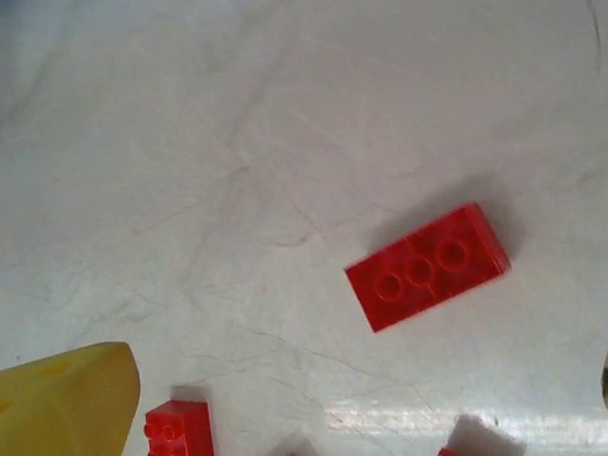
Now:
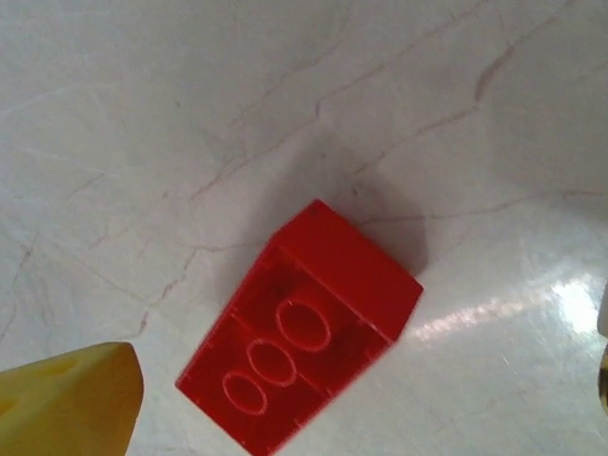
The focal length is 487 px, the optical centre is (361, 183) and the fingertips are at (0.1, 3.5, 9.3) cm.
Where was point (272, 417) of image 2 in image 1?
[398, 305]
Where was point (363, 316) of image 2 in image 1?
[492, 255]
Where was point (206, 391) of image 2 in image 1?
[364, 278]
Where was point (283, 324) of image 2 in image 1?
[441, 250]
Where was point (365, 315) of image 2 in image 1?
[493, 254]
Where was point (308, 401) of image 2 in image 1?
[426, 300]
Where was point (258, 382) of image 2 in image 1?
[402, 281]
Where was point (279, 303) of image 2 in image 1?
[444, 238]
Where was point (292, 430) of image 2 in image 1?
[407, 315]
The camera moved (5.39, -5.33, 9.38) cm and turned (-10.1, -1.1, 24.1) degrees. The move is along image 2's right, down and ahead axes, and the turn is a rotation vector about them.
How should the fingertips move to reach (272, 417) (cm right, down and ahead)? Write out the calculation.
In image 1: (398, 305)
Lens distortion: small
Corrected for the turn = (398, 305) rotated by (10.1, 1.1, -24.1) degrees = (434, 193)
Disparity in y = 193 − 417 = -224 px
Pixels from centre = 193 − 183 = 10 px
Depth = (focal length × move down − pixels from centre × move ahead) ÷ disparity = (487 × (-5.33) − 10 × 9.38) ÷ (-224) = (-2595.71 − 93.8) ÷ (-224) = -2689.51 ÷ (-224) = 12.0 cm
Right of the camera = (x − centre x) × depth ÷ focal length = (272 − 361) × 12.0 ÷ 487 = -2.2 cm
Down from the camera = (y − centre y) × depth ÷ focal length = (417 − 183) × 12.0 ÷ 487 = 5.8 cm
From the fingertips = (right, down, depth) − fingertips = (-2.2, 5.8, 12.0) − (0.1, 3.5, 9.3) = (-2.3, 2.3, 2.7) cm
Is that point where the fingertips would close? no
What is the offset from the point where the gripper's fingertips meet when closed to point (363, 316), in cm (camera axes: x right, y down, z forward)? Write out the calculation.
In image 1: (492, 255)
Lens distortion: small
Corrected for the turn = (492, 255) rotated by (10.1, 1.1, -24.1) degrees = (502, 109)
Disparity in y = 109 − 316 = -207 px
Pixels from centre = 109 − 183 = -74 px
Depth = (focal length × move down − pixels from centre × move ahead) ÷ disparity = (487 × (-5.33) − (-74) × 9.38) ÷ (-207) = (-2595.71 − (-694.12)) ÷ (-207) = -1901.59 ÷ (-207) = 9.2 cm
Right of the camera = (x − centre x) × depth ÷ focal length = (363 − 361) × 9.2 ÷ 487 = 0.0 cm
Down from the camera = (y − centre y) × depth ÷ focal length = (316 − 183) × 9.2 ÷ 487 = 2.5 cm
From the fingertips = (right, down, depth) − fingertips = (0.0, 2.5, 9.2) − (0.1, 3.5, 9.3) = (-0.1, -1.0, -0.1) cm
Is that point where the fingertips would close? yes
